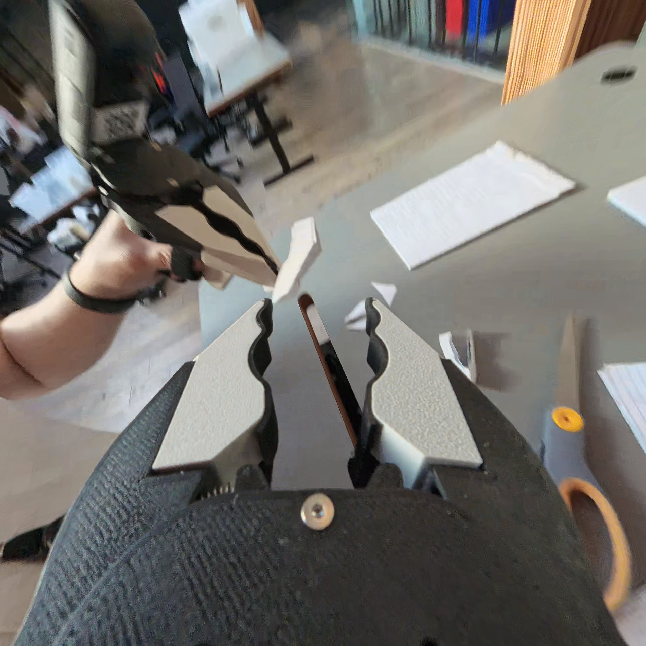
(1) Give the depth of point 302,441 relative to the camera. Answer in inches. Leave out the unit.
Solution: 10.8
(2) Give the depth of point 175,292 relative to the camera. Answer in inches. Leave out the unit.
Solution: 90.3
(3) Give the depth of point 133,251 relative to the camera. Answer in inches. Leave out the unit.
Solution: 8.9
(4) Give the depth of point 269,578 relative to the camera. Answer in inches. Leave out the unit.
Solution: 1.7
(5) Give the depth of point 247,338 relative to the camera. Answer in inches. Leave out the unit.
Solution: 4.0
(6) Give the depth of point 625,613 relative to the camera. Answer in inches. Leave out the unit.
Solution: 6.1
